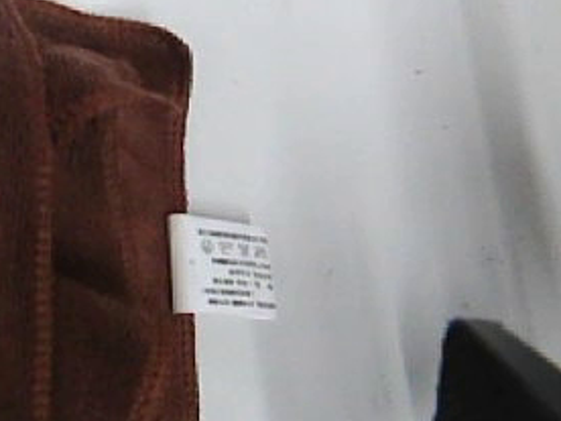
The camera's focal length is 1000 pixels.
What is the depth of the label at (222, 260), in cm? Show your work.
True span ≈ 2.4 cm
Endpoints: (222, 220), (222, 314)
Span in pixels = 314 − 220 = 94 px
Distance from the camera = focal length × true span / span in pixels = 1000 × 2.4 / 94 = 25.5 cm
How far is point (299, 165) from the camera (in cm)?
30.1
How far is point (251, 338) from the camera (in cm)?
27.5
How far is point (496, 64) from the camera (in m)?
0.375
